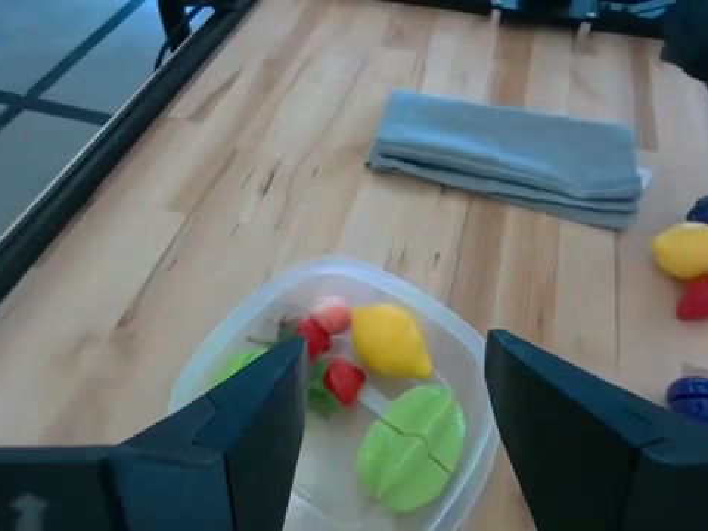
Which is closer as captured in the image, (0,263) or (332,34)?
(0,263)

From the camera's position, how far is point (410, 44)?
57.3 cm

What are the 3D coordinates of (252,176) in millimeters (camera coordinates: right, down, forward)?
(-93, -82, 439)

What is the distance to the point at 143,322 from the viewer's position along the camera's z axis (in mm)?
349

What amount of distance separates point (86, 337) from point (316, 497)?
201 millimetres

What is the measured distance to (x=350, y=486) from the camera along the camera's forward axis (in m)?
0.280

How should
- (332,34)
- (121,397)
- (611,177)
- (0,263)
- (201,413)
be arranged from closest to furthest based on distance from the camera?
(201,413), (121,397), (0,263), (611,177), (332,34)

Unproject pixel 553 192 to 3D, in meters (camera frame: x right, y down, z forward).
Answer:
(0.174, -0.064, 0.418)

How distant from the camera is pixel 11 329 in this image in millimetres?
344

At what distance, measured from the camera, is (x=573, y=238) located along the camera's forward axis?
397 mm

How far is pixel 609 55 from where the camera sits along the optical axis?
55.8cm

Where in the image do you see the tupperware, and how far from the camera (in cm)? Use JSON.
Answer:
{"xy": [334, 460], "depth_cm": 28.8}

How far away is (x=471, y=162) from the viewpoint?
1.387 feet

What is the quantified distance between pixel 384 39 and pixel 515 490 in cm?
50.9

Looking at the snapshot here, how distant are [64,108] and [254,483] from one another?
7.692ft

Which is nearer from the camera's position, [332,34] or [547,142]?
[547,142]

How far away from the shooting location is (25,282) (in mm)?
368

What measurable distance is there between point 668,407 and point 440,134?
0.923ft
